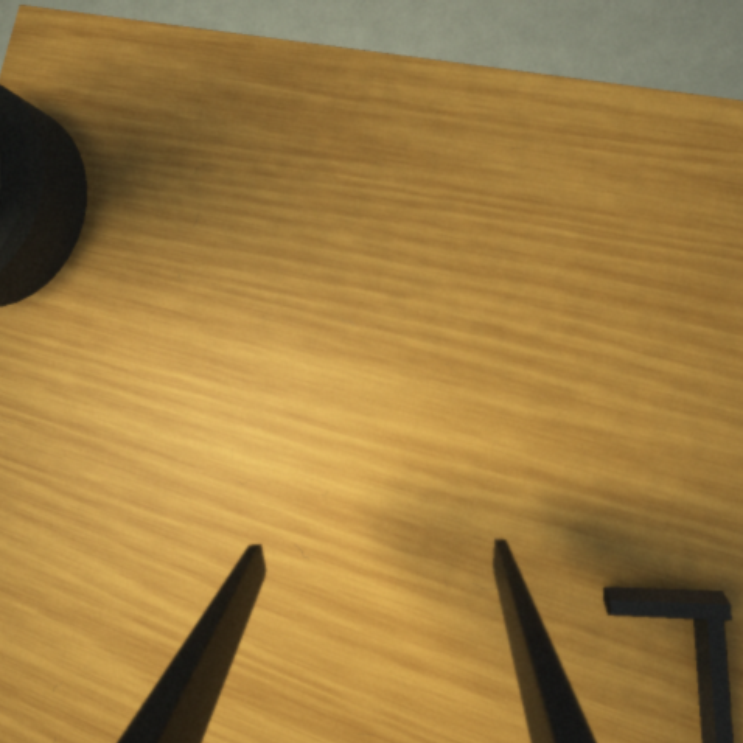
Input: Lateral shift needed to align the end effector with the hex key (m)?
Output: 0.096m right
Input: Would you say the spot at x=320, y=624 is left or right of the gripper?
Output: left
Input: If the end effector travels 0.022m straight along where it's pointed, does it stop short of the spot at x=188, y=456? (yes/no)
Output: yes
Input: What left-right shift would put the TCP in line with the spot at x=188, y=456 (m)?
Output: 0.077m left
